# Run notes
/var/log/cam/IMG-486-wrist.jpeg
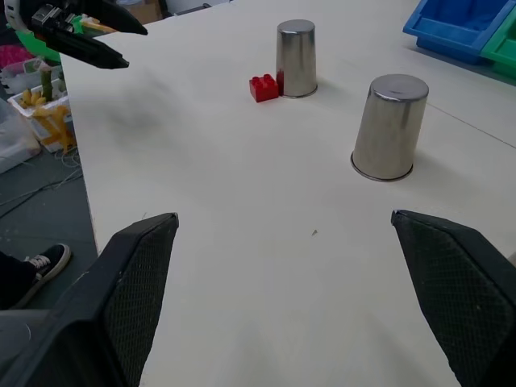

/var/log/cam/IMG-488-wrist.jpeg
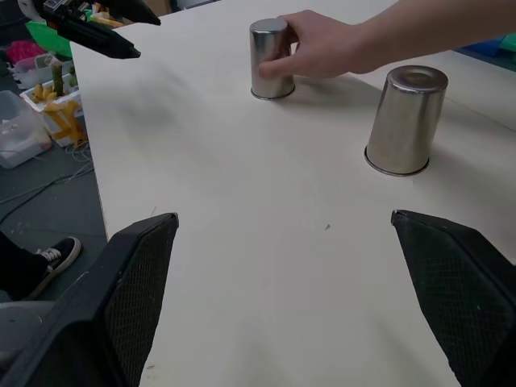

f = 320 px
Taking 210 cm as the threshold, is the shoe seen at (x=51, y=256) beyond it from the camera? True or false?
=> False.
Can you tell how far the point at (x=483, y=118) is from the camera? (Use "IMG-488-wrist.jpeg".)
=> 34.5 cm.
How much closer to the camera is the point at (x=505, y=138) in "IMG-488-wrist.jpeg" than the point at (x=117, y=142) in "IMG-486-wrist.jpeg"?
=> 7.7 cm.
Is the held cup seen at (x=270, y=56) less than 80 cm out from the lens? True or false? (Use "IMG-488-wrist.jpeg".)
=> True.
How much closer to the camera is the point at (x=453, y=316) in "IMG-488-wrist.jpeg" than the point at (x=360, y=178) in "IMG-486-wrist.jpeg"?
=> 23.8 cm.
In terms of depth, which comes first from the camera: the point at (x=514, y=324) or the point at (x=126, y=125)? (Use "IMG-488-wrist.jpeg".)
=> The point at (x=514, y=324).
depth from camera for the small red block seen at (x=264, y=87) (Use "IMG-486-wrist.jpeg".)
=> 41.9 cm.
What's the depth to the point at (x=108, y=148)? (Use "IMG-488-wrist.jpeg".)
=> 38.4 cm.
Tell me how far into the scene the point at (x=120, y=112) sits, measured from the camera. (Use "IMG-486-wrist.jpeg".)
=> 44.8 cm.
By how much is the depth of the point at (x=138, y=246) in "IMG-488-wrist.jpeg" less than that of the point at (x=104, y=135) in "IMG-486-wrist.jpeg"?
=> 33.9 cm.
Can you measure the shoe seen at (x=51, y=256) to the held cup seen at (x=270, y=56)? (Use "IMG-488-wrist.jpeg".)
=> 110.7 cm.
